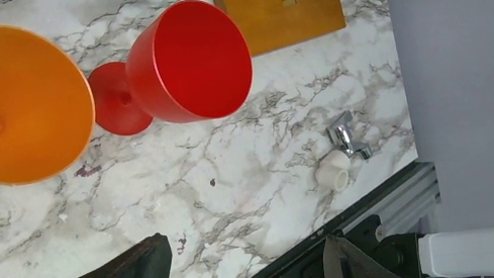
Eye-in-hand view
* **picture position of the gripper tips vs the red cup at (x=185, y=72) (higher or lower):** lower
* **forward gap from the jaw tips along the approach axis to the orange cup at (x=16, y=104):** 153 millimetres
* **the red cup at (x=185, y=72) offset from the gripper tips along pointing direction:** 212 millimetres
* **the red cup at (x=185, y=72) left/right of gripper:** left
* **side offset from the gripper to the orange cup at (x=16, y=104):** left by 173 millimetres
